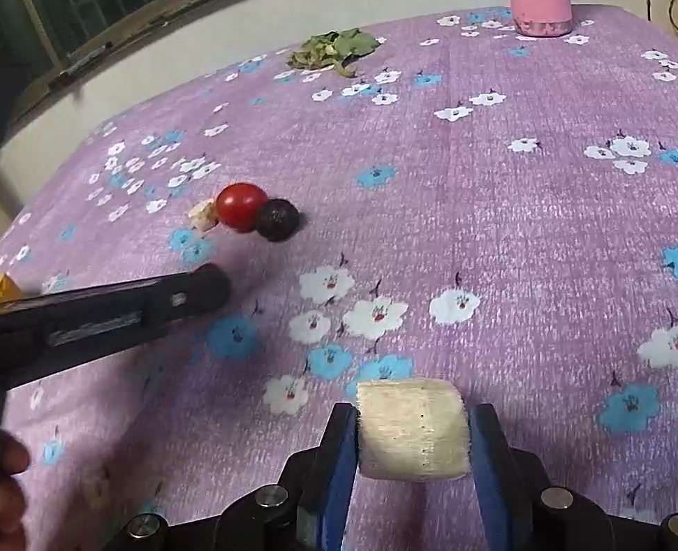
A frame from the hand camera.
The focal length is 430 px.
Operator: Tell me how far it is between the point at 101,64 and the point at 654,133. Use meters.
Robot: Approx. 1.590 m.
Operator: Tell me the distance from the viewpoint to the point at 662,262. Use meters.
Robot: Approx. 0.149 m.
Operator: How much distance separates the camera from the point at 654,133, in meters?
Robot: Approx. 0.208 m.
